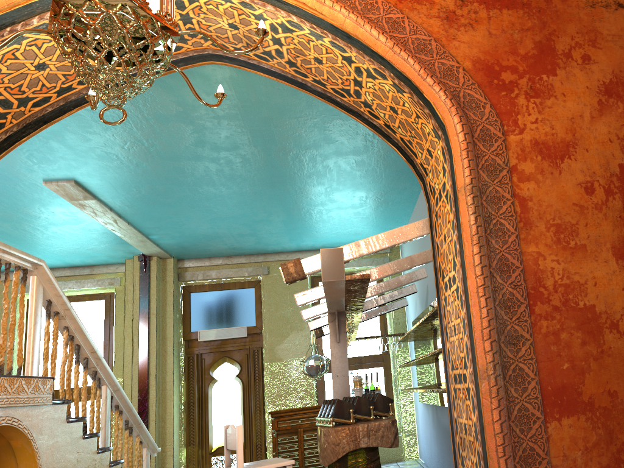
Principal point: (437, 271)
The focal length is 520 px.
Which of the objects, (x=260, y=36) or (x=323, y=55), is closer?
(x=260, y=36)

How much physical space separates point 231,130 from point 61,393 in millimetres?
3272

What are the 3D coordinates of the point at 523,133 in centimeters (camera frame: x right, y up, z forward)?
(57, 93, 351)

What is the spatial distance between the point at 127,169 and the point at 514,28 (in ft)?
16.6

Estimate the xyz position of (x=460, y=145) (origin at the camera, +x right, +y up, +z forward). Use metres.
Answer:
(0.14, 0.81, 3.35)

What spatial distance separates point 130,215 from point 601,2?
279 inches

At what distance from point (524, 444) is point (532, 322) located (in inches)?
28.5

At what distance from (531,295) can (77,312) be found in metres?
10.1

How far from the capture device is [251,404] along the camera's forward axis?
1029cm

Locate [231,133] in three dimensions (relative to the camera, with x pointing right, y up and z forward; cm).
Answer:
(-231, 153, 577)

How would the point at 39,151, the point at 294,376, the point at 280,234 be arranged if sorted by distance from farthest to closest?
1. the point at 294,376
2. the point at 280,234
3. the point at 39,151

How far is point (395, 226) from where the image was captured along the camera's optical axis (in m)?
9.95

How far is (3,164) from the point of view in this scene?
5.84 m

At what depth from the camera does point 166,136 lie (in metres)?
5.65

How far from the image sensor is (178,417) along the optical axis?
32.2 ft

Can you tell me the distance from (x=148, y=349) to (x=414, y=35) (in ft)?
27.4

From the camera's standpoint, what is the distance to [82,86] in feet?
13.1

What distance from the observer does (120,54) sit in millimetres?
2148

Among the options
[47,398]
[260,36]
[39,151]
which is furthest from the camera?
[39,151]

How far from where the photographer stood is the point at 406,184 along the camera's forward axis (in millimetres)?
7868

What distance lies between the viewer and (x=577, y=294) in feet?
10.9

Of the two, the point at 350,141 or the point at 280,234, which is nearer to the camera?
the point at 350,141

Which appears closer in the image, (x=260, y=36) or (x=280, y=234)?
(x=260, y=36)
